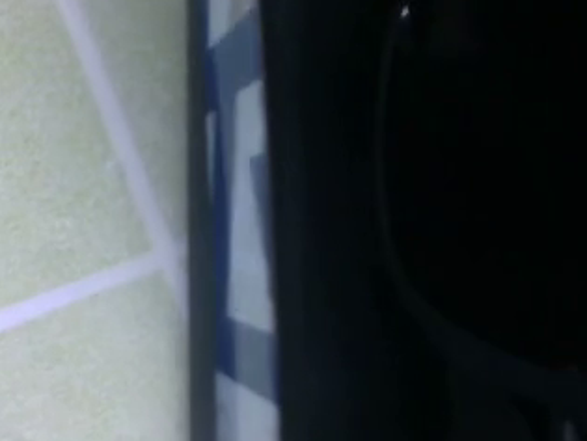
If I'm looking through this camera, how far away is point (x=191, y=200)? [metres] 0.160m.
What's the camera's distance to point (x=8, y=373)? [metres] 0.159m.
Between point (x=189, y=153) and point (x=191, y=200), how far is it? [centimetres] 0.7cm.
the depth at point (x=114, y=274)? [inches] 6.3in.
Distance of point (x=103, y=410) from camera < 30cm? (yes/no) Yes.
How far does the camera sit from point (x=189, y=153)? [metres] 0.160m.
